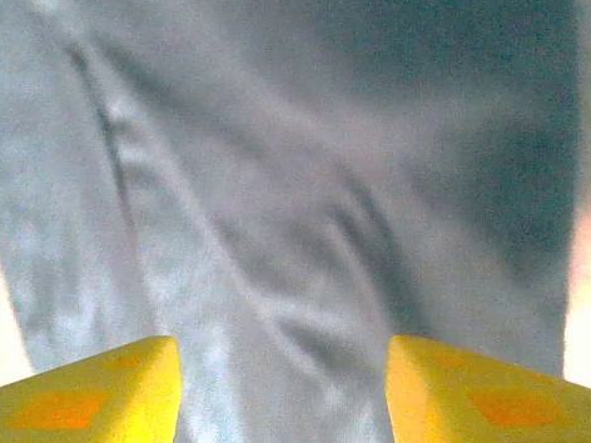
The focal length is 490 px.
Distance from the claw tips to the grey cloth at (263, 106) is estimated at 6.9 centimetres.
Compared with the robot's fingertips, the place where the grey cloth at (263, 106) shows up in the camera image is higher.
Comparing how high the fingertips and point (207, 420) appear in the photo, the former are higher.
